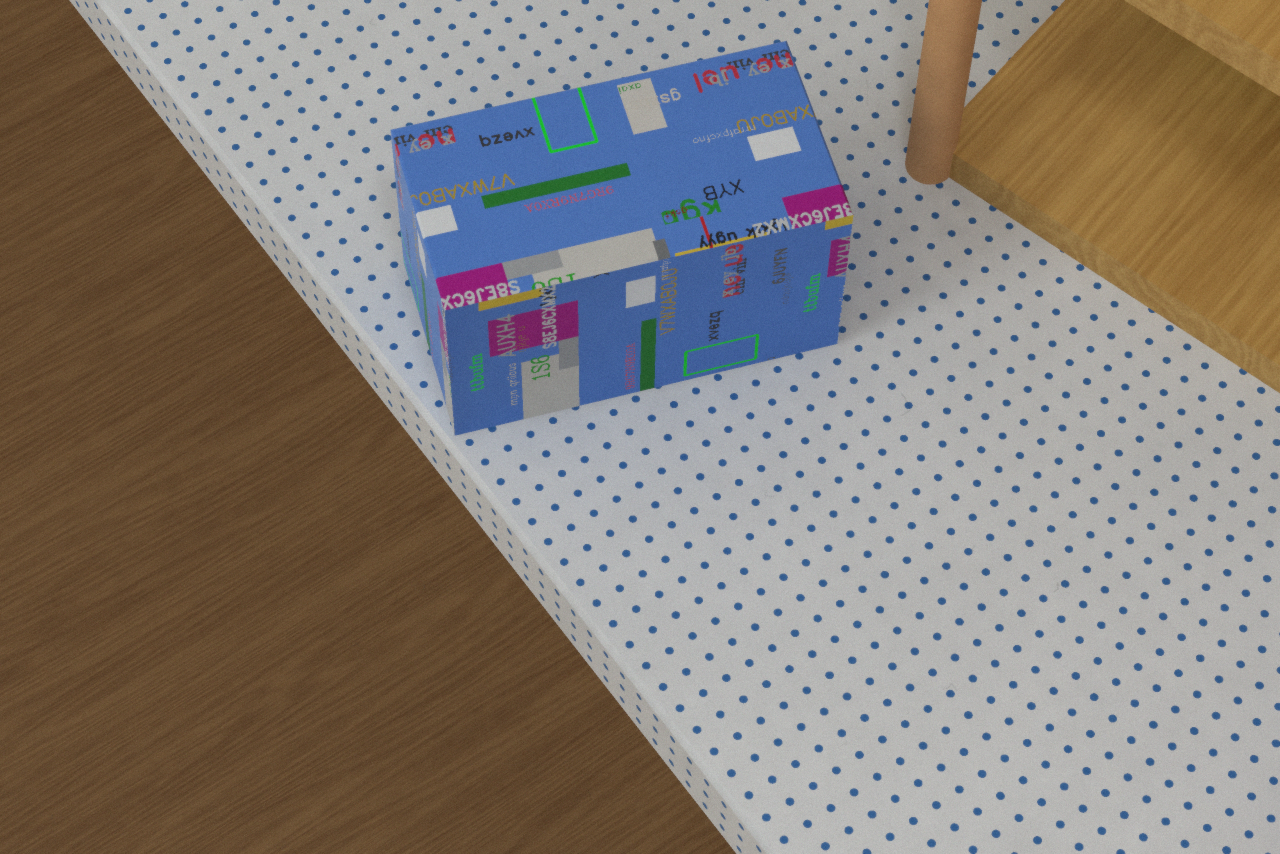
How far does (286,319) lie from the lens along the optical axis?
2.082 m

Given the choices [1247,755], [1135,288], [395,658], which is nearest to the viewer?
[1247,755]

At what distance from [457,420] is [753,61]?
0.142m

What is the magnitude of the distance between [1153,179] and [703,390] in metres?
0.163

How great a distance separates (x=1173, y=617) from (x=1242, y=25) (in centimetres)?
18.3

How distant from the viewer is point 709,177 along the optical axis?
3.042ft

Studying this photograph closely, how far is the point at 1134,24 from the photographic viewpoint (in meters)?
1.034

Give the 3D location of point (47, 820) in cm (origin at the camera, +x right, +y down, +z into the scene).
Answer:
(-36.1, 24.0, 190.0)

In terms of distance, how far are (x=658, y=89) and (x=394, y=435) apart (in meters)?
1.113

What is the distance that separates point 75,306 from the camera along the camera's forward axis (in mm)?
2085

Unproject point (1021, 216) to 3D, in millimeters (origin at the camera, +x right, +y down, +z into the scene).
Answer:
(123, -68, 1006)

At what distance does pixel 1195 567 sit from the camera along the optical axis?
3.109 feet

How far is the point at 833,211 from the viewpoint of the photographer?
3.023 ft

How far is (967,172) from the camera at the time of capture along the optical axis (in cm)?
100.9

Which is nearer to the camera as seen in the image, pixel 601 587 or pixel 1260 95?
pixel 601 587

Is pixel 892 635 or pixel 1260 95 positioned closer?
pixel 892 635

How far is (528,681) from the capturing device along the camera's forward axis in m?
1.950
